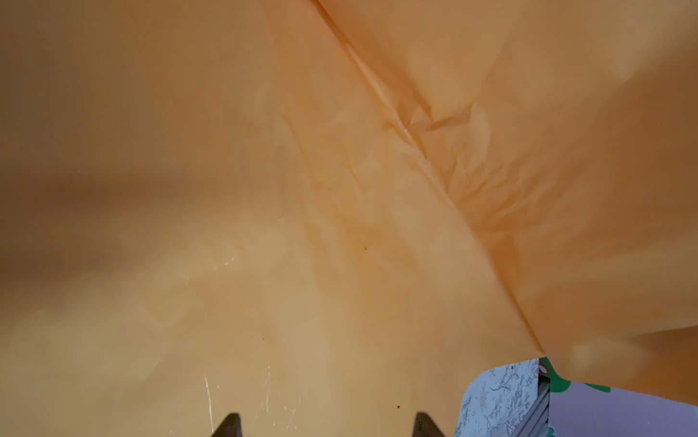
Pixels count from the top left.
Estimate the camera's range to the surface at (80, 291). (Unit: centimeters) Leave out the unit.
11.8
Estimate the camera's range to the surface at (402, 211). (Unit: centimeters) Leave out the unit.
25.1
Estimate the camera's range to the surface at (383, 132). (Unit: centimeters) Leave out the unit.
23.5
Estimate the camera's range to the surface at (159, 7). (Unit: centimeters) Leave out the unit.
13.9
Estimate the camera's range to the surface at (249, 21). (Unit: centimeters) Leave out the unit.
16.8
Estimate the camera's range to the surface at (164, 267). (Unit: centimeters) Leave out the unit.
13.9
